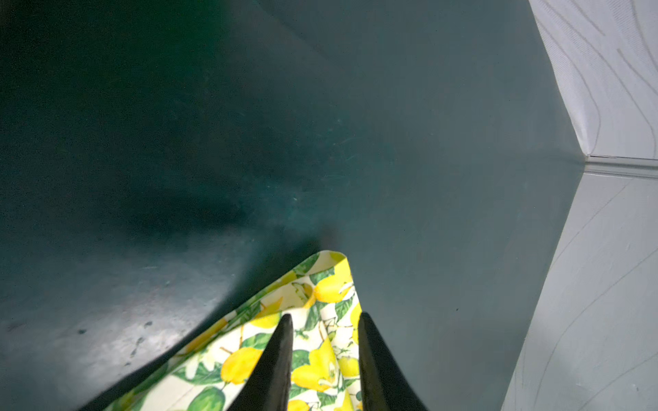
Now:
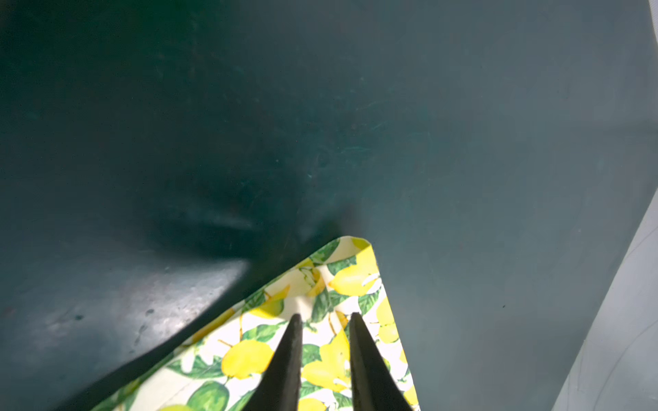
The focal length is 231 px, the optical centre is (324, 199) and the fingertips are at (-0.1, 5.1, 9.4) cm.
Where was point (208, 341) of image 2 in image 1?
[211, 348]
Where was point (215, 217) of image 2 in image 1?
[213, 235]
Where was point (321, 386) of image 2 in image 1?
[307, 387]
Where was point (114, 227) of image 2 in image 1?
[123, 246]
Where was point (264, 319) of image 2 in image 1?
[263, 328]
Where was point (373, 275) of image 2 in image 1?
[348, 283]
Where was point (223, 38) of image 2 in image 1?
[229, 88]
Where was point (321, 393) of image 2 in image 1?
[307, 394]
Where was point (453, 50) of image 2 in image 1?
[410, 97]
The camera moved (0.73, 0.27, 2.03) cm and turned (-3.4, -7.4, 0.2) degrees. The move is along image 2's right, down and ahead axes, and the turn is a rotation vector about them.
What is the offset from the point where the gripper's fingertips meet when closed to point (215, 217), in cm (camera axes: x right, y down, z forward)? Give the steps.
In image 1: (213, 235)
Lens distortion: small
Without the rotation = (213, 235) rotated by (3.4, 7.4, -0.2) degrees = (249, 220)
Disparity in x = 249 - 215 = 34 px
Pixels from centre = 249 - 324 = -75 px
Depth = (focal length · move right - pixels from centre · move ahead) / disparity = (231 · 0.73 - (-75) · 2.03) / 34 = (168.63 - (-152.25)) / 34 = 320.88 / 34 = 9.4 cm
Right of the camera = (x - centre x) · depth / focal length = (215 - 324) · 9.4 / 231 = -4.4 cm
Down from the camera = (y - centre y) · depth / focal length = (217 - 199) · 9.4 / 231 = 0.7 cm
Offset = (right, down, depth) - fingertips = (-4.4, 0.7, 9.4) - (-0.1, 5.1, 9.4) = (-4.3, -4.4, 0.0) cm
Would the fingertips close on that exact spot? no
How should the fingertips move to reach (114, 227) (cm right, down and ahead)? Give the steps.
In image 1: (123, 246)
Lens distortion: small
Without the rotation = (123, 246) rotated by (3.4, 7.4, -0.2) degrees = (172, 229)
Disparity in x = 172 - 114 = 58 px
Pixels from centre = 172 - 324 = -152 px
Depth = (focal length · move right - pixels from centre · move ahead) / disparity = (231 · 0.73 - (-152) · 2.03) / 58 = (168.63 - (-308.56)) / 58 = 477.19 / 58 = 8.2 cm
Right of the camera = (x - centre x) · depth / focal length = (114 - 324) · 8.2 / 231 = -7.5 cm
Down from the camera = (y - centre y) · depth / focal length = (227 - 199) · 8.2 / 231 = 1.0 cm
Offset = (right, down, depth) - fingertips = (-7.5, 1.0, 8.2) - (-0.1, 5.1, 9.4) = (-7.4, -4.1, -1.2) cm
Would the fingertips close on that exact spot? no
